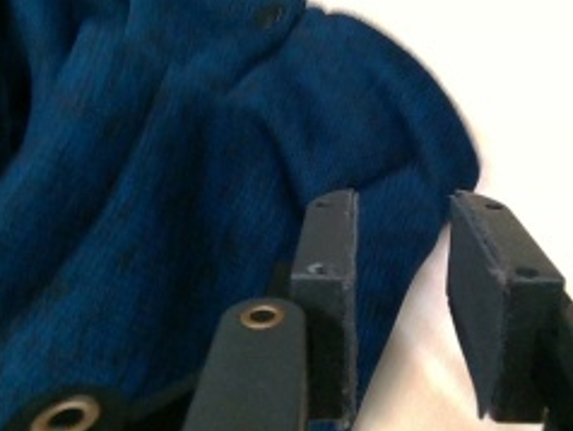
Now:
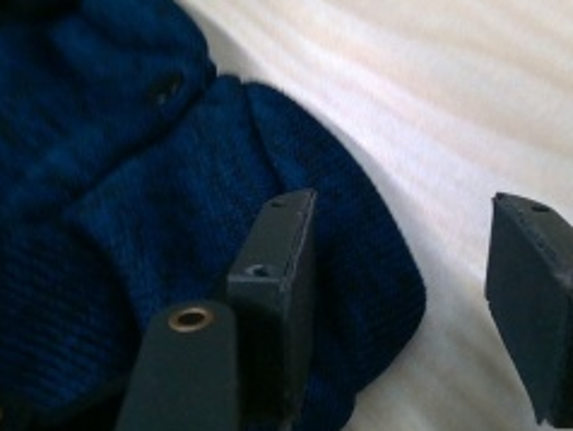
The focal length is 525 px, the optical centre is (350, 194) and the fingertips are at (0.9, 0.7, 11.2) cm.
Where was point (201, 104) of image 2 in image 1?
[300, 26]
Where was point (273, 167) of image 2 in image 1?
[366, 67]
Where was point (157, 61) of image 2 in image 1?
out of view
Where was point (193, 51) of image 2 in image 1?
out of view
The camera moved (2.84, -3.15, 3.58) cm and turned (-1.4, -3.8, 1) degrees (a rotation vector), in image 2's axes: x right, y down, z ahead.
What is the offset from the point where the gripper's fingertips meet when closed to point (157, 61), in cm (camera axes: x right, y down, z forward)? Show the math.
In image 1: out of view, so can't triangulate
Estimated depth ≈ 14.3 cm
Right of the camera = (x - centre x) × depth / focal length = (157 - 350) × 14.3 / 525 = -5.3 cm
Down from the camera = (y - centre y) × depth / focal length = (61 - 194) × 14.3 / 525 = -3.6 cm
From the fingertips = (right, down, depth) - fingertips = (-5.3, -3.6, 14.3) - (0.9, 0.7, 11.2) = (-6.2, -4.3, 3.1) cm
Is that point where the fingertips would close? no
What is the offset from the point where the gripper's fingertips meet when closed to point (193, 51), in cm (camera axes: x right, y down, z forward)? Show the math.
In image 1: out of view, so can't triangulate
Estimated depth ≈ 14.5 cm
Right of the camera = (x - centre x) × depth / focal length = (193 - 350) × 14.5 / 525 = -4.3 cm
Down from the camera = (y - centre y) × depth / focal length = (51 - 194) × 14.5 / 525 = -3.9 cm
From the fingertips = (right, down, depth) - fingertips = (-4.3, -3.9, 14.5) - (0.9, 0.7, 11.2) = (-5.2, -4.6, 3.3) cm
Is that point where the fingertips would close? no
